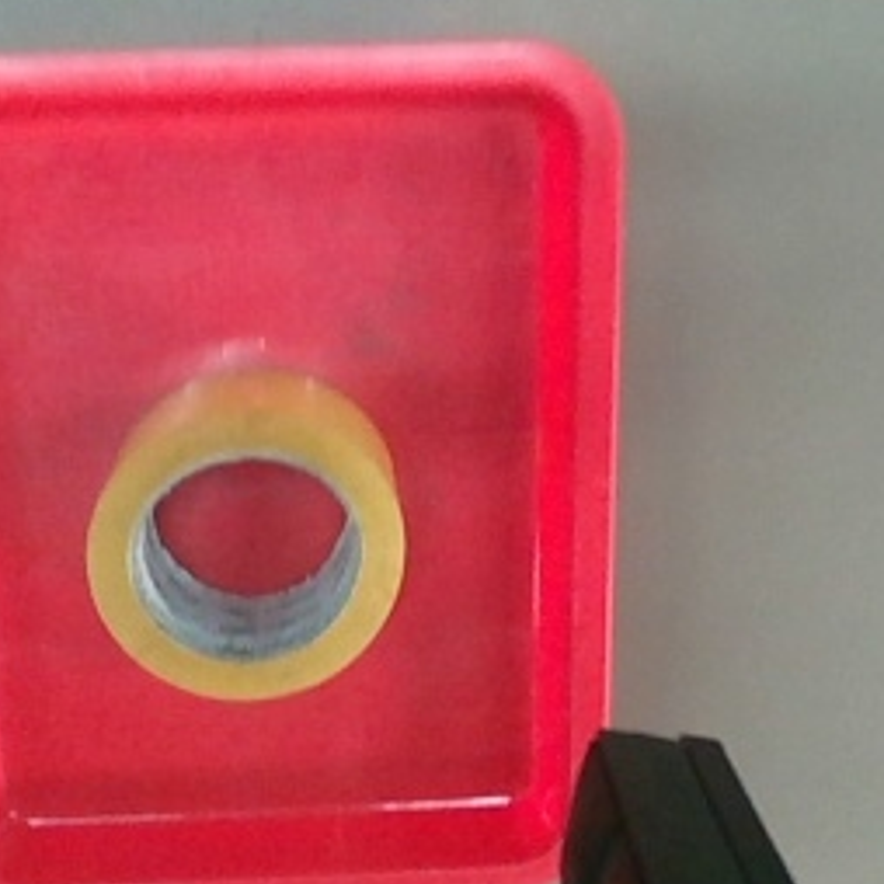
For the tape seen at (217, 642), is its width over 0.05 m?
Yes.

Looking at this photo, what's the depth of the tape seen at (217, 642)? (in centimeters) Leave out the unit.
49.2

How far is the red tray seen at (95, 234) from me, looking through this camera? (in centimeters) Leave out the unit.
48.8

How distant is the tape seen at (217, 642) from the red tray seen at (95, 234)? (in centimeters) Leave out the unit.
15.5

